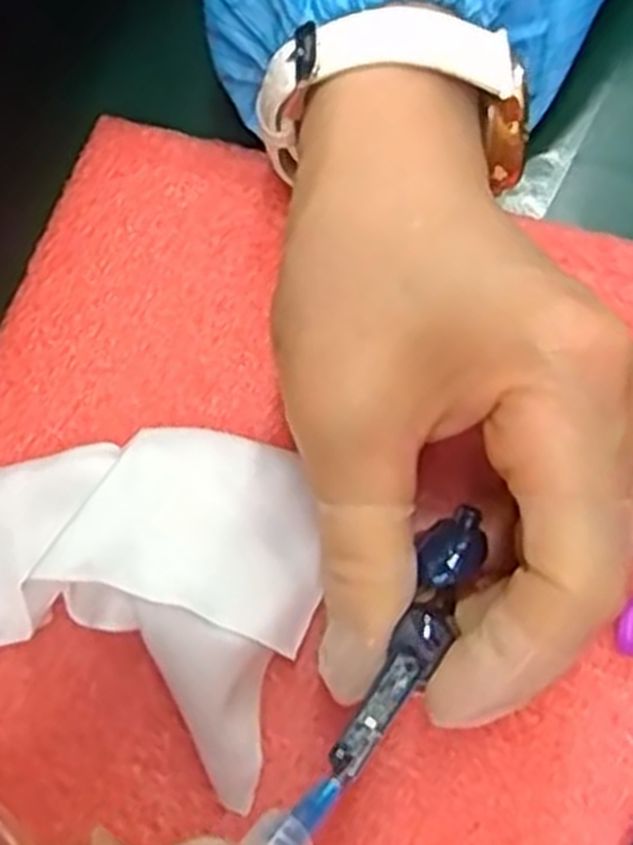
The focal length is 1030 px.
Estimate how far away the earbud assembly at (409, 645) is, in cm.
19.8
